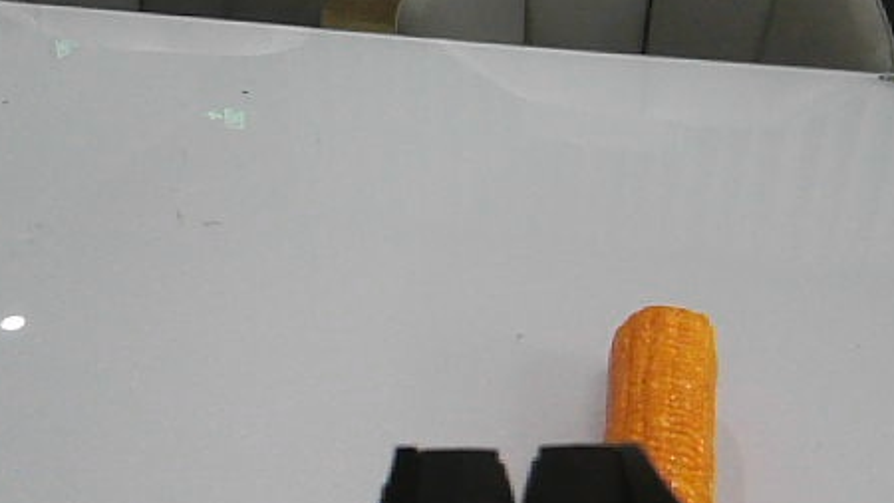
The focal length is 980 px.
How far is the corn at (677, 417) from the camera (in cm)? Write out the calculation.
Real span ≈ 4.0 cm
Opposite edges: (607, 416), (716, 419)
Span in the image = √((716 − 607)² + (419 − 416)²) = 109 px
Distance from the camera = focal length × real span ÷ span in the image = 980 × 4.0 ÷ 109 = 36.0 cm
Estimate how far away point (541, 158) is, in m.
0.655
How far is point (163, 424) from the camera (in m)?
0.397
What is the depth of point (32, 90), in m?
0.727
